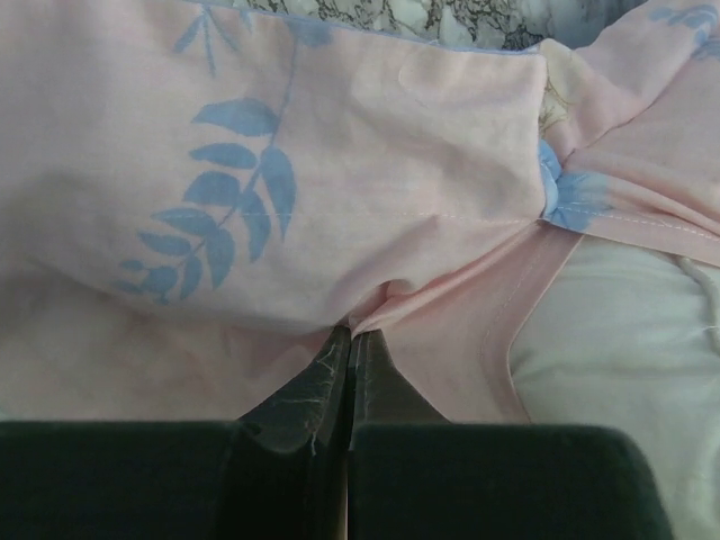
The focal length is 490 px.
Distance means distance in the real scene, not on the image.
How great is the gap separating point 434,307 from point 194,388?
0.08 meters

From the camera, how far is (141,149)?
126 millimetres

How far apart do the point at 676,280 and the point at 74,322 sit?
210 millimetres

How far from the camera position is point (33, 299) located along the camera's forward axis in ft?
0.45

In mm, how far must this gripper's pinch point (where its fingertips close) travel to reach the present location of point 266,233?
41

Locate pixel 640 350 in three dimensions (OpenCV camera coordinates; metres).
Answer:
(0.102, 0.029, 0.172)

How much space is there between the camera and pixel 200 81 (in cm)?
13.2

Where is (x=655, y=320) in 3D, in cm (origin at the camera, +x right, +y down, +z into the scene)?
(10.9, 1.9, 17.4)

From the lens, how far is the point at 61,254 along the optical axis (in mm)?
131

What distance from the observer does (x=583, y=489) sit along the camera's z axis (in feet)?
0.10

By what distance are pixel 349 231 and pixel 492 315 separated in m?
0.06

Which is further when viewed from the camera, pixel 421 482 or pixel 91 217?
pixel 91 217

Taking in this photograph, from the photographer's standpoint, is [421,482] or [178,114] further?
[178,114]

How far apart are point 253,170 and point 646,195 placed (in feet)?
0.48

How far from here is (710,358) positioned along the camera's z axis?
17.2cm

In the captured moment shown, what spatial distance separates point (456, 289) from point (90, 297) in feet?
0.37

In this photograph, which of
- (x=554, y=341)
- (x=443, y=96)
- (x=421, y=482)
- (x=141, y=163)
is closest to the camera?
(x=421, y=482)

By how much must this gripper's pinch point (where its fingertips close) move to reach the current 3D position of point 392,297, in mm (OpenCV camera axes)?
(11, -12, 6)

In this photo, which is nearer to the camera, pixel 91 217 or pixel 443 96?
pixel 91 217

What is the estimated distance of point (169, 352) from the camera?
0.508 feet

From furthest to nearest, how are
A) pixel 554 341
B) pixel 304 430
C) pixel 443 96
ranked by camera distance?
pixel 554 341, pixel 443 96, pixel 304 430

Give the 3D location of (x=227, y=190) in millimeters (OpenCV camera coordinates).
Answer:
(-36, -22, 136)

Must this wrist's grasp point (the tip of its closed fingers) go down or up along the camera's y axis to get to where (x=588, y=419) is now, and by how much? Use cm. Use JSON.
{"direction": "down", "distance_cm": 3.3}

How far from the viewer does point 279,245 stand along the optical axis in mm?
140

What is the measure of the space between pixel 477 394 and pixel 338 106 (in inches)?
4.07

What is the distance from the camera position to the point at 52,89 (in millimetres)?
115

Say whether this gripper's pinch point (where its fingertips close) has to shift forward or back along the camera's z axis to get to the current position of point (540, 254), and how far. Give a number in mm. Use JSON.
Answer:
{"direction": "forward", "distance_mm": 28}
